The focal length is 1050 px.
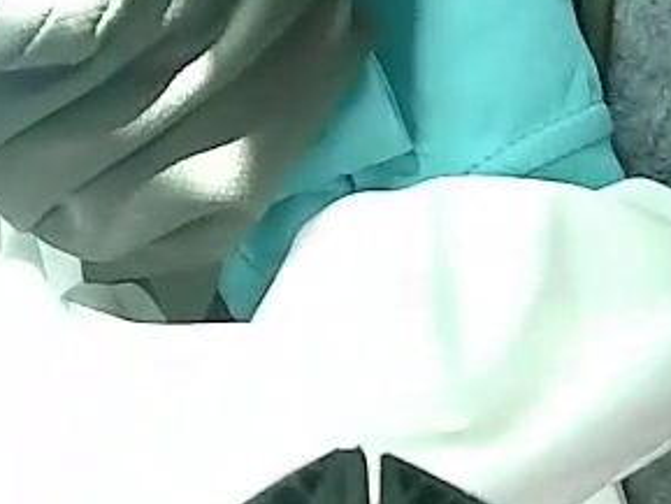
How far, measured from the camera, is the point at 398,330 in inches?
7.78

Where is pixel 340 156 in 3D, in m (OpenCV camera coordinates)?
(0.001, -0.021, 0.231)

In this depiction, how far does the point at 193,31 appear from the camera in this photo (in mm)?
187

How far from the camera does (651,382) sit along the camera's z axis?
0.696 feet

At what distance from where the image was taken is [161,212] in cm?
21.1

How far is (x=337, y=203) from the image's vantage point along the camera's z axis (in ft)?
0.745

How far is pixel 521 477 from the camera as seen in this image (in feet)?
0.678

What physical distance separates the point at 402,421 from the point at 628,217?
0.222ft

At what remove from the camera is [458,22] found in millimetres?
233

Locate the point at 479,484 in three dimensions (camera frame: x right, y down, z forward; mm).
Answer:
(28, 45, 202)

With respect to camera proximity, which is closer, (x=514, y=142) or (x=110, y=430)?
(x=110, y=430)

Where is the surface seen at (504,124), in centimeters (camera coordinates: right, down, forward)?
(3.7, -2.8, 23.1)

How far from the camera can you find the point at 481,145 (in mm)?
232

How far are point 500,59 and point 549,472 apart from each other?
0.297 ft

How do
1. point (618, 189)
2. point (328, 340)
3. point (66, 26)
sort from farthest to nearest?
point (618, 189), point (328, 340), point (66, 26)

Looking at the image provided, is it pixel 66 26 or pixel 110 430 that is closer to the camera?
pixel 66 26

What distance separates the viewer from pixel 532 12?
0.232 m

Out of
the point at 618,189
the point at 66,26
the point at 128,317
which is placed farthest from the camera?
the point at 128,317

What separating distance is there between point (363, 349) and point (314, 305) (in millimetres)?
20

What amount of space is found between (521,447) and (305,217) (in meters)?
0.073

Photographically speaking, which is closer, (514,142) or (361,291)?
(361,291)

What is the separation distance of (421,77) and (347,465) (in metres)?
0.129

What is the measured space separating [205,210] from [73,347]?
0.125 feet
